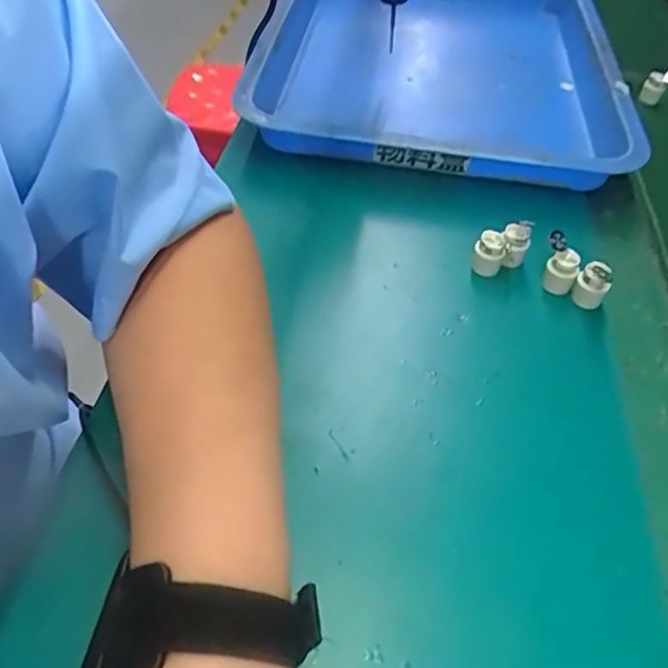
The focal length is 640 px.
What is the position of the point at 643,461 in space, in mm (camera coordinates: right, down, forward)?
(169, 69, 351)

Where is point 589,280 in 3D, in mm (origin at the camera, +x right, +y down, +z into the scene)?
(168, -35, 423)

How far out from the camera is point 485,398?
0.376 meters

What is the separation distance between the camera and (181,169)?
1.012ft

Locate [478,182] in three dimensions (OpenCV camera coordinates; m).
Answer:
(0.120, -0.125, 0.534)

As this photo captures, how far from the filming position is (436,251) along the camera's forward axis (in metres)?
0.460

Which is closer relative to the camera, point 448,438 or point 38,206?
point 38,206

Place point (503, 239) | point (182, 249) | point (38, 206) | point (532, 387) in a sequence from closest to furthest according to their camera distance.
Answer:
1. point (38, 206)
2. point (182, 249)
3. point (532, 387)
4. point (503, 239)

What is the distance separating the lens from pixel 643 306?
442mm

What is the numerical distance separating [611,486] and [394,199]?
0.902 feet

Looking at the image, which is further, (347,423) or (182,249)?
(347,423)

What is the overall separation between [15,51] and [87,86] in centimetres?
2.8

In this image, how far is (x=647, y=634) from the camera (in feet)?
0.964

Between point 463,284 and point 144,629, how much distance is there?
299 mm

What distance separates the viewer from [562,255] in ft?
1.400

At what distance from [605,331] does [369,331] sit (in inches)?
6.09

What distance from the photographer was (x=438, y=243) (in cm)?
47.2

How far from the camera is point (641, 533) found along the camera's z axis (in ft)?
1.065

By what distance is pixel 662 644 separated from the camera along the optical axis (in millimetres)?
291

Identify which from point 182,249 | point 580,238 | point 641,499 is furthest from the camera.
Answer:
point 580,238

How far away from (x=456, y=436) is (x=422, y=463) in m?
0.027

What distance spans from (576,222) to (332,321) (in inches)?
9.08
